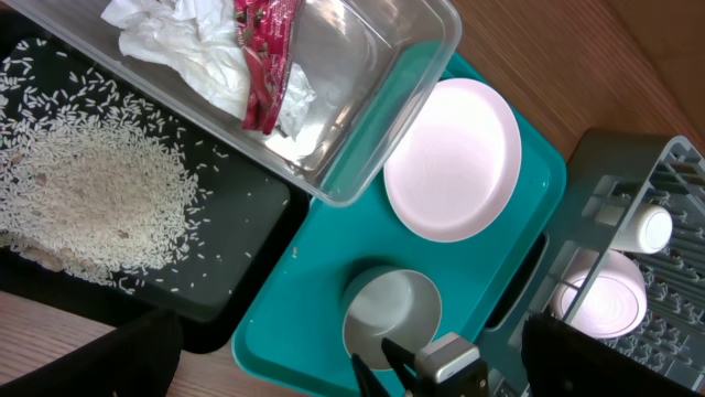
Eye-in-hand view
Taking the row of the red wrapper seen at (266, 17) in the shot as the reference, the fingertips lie below it.
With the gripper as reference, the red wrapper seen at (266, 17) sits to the left.
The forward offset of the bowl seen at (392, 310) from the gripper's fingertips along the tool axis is 10.5 inches.
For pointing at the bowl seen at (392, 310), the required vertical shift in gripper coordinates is down.
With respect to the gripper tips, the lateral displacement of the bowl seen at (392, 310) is 1.9 inches to the right.
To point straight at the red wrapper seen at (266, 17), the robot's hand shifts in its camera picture up.
